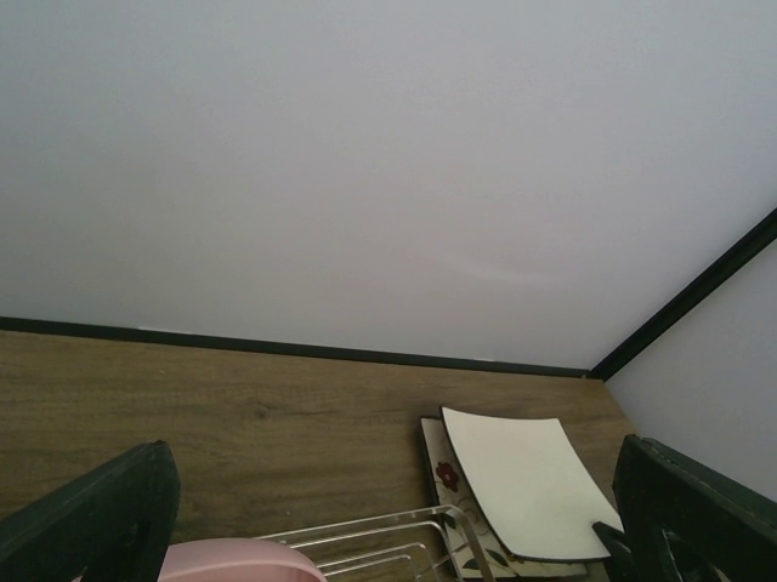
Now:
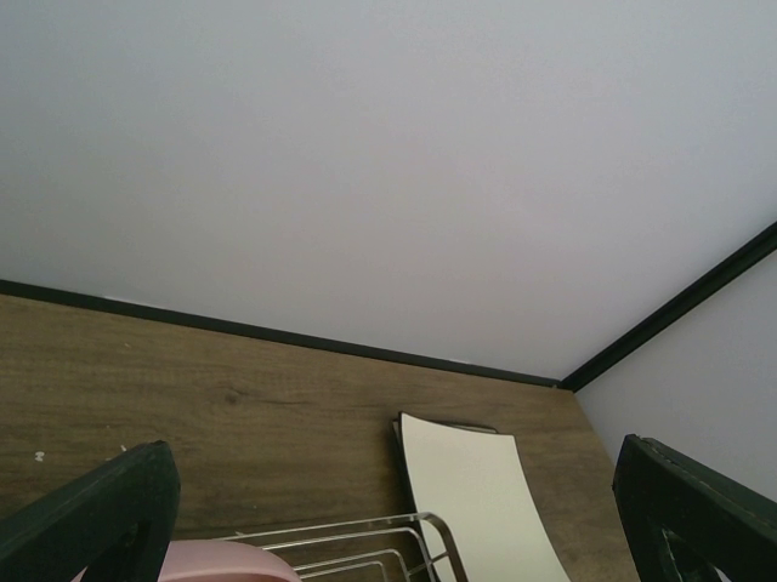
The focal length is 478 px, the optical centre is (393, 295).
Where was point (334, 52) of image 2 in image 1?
[321, 84]
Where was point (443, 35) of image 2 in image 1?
[422, 55]
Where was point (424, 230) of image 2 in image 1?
[429, 238]
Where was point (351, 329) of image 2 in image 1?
[371, 337]
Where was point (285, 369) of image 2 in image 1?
[310, 381]
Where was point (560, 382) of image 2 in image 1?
[589, 372]
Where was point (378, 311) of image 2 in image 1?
[395, 318]
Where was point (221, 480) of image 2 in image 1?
[255, 490]
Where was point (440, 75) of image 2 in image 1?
[424, 92]
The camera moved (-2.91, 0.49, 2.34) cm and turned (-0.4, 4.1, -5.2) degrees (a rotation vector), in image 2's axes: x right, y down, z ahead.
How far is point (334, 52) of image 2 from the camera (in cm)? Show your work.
In image 1: (321, 84)
Lens distortion: small
With the camera's turn undone = (321, 84) rotated by (0.4, -4.1, 5.2) degrees = (305, 70)
Parallax in x = 305 - 334 = -29 px
Pixels from centre = 305 - 393 = -88 px
Depth = (focal length × move right - pixels from centre × move ahead) / parallax = (478 × (-2.91) - (-88) × 2.34) / (-29) = (-1390.98 - (-205.92)) / (-29) = -1185.06 / (-29) = 40.9 cm
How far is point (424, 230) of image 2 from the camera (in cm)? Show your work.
In image 1: (429, 238)
Lens distortion: small
With the camera's turn undone = (429, 238) rotated by (0.4, -4.1, 5.2) degrees = (400, 237)
Parallax in x = 400 - 424 = -24 px
Pixels from centre = 400 - 393 = 7 px
Depth = (focal length × move right - pixels from centre × move ahead) / parallax = (478 × (-2.91) - 7 × 2.34) / (-24) = (-1390.98 - 16.38) / (-24) = -1407.36 / (-24) = 58.6 cm
